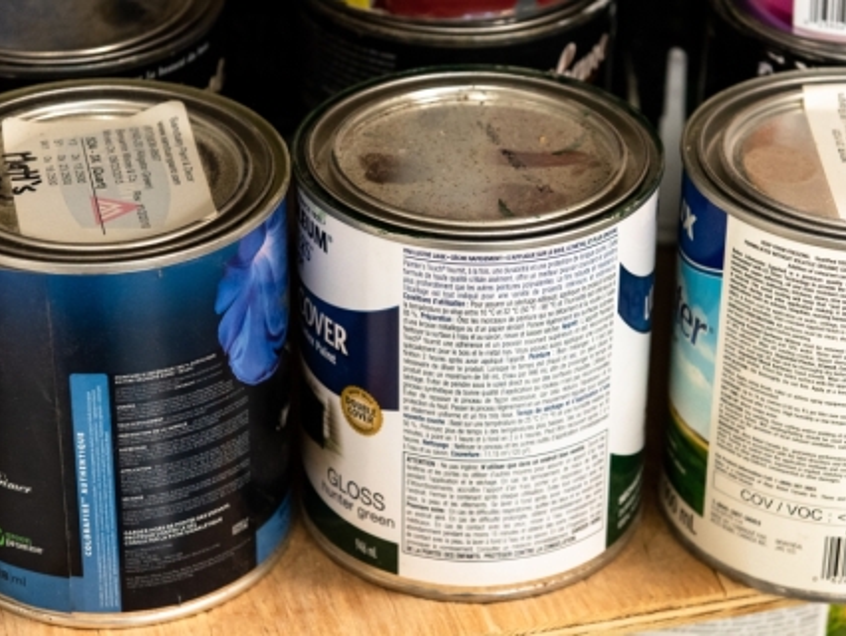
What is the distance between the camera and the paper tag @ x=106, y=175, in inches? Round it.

29 inches.

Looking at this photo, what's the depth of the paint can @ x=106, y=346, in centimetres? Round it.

70 centimetres.

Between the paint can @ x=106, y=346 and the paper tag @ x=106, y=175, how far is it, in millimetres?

58 millimetres.

